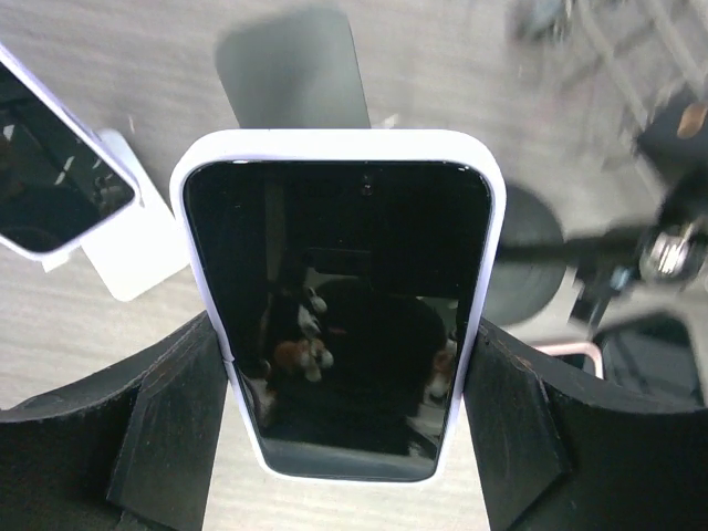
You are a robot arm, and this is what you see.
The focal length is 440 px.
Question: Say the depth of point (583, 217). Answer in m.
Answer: about 0.337 m

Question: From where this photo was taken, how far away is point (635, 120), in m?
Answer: about 0.337 m

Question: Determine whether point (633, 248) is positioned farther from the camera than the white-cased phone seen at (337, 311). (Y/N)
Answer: Y

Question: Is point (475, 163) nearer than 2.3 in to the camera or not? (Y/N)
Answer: N

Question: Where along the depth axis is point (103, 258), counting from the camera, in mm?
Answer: about 308 mm

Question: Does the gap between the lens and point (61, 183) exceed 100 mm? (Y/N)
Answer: Y

